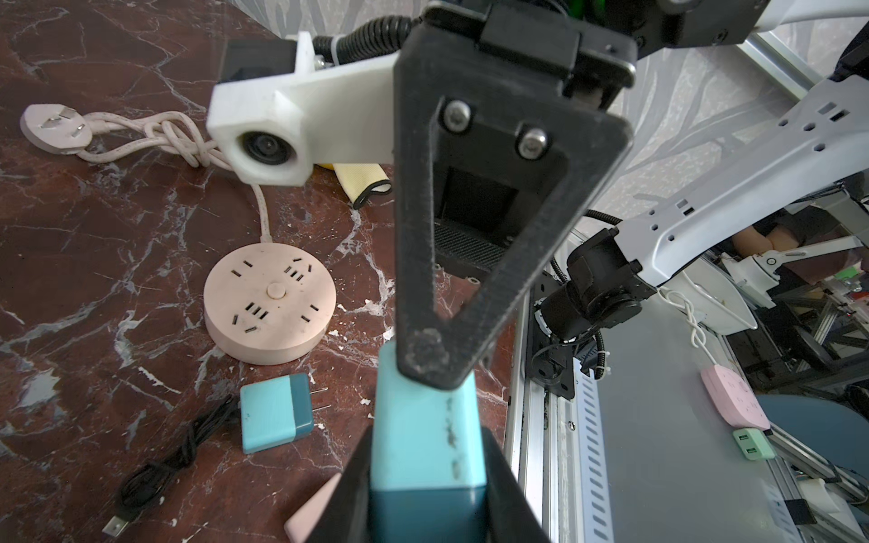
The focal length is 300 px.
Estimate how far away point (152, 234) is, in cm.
26.8
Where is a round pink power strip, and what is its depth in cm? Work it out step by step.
Location: (270, 306)
Edge pixels: (265, 243), (275, 364)
Span in the image = √((275 - 265)² + (364 - 243)²) = 121 px
Physical span ≈ 10.4 cm
Depth = focal length · physical span / span in the image = 300 · 10.4 / 121 = 25.8 cm
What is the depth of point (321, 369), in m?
0.271
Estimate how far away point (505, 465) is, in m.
0.075
